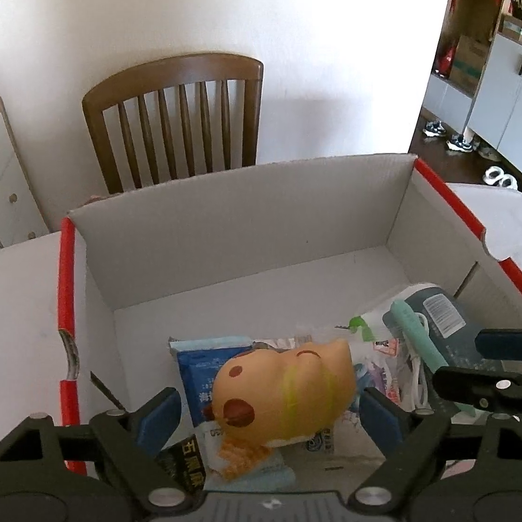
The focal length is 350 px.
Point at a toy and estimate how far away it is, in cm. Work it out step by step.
Position in the image: (270, 398)
Edges: (277, 352), (288, 443)
Size in pixels = sqrt((288 - 277)^2 + (443 - 352)^2) = 92 px
Real size ≈ 4.3 cm
Distance = focal length * real size / size in pixels = 350 * 4.3 / 92 = 16.4 cm
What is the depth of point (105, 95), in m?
0.62
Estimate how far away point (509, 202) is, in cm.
43.5
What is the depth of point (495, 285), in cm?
21.6
